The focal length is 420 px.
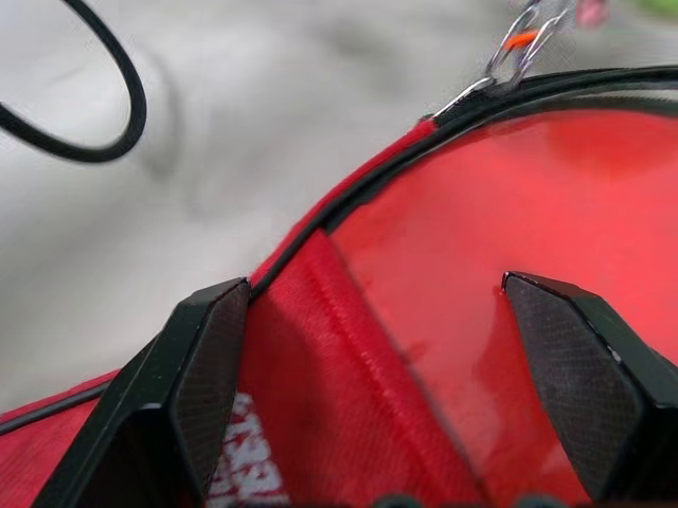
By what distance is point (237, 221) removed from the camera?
129 millimetres

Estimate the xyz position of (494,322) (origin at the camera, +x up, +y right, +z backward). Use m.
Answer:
(-0.016, 0.038, -0.099)

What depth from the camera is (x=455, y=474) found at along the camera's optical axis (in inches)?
3.22

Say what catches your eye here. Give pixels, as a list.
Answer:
- small metal zip chain (515,44)

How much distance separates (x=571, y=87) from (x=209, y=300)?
120 mm

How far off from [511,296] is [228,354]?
64mm

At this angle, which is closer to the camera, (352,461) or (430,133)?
(352,461)

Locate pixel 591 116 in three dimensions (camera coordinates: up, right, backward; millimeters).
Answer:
(41, 76, -122)

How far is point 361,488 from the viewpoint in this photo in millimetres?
82

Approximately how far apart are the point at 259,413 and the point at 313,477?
0.055 ft

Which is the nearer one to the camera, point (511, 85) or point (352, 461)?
point (352, 461)

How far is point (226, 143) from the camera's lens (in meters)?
0.145

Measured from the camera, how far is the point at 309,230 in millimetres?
108

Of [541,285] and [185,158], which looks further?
[185,158]

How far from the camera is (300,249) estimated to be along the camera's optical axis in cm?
10.6

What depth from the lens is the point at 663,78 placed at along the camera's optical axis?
128mm

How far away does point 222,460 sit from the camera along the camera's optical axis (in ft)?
0.271
